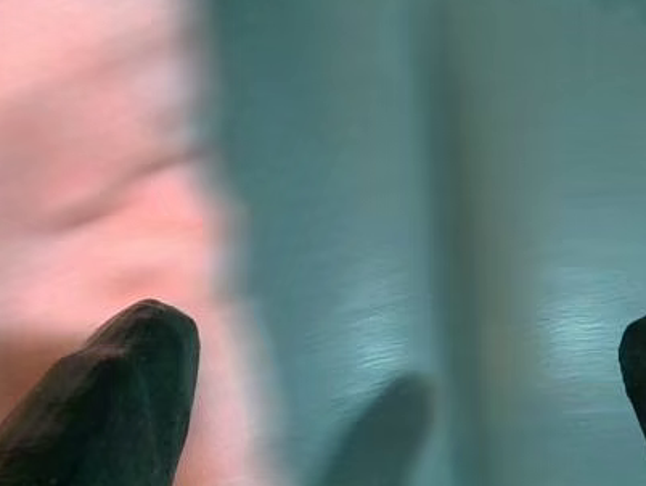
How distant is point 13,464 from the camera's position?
0.07 meters

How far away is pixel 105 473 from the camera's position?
6.9cm

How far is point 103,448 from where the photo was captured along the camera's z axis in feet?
0.23

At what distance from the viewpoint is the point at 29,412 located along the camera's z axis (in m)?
0.07

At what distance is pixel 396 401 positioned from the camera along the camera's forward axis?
191mm

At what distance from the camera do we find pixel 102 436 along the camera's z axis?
69 millimetres

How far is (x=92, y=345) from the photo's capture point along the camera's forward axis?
87 millimetres

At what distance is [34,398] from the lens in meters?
0.07
